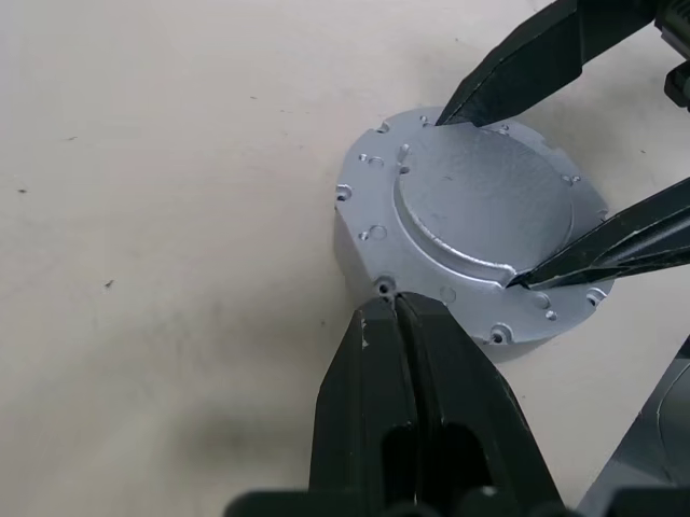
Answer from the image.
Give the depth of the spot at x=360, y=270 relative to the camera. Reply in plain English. The camera is separated from the spot at x=360, y=270 by 4.9 in.
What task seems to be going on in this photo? Robot grippers seem to be handling a silver metal part on a pale surface.
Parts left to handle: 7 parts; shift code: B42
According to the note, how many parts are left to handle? 7 parts
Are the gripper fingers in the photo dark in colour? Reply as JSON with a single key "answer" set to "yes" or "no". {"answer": "yes"}
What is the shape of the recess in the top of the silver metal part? The recess is roughly circular.
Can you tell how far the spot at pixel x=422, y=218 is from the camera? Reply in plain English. The camera depth at the spot at pixel x=422, y=218 is 4.8 in.
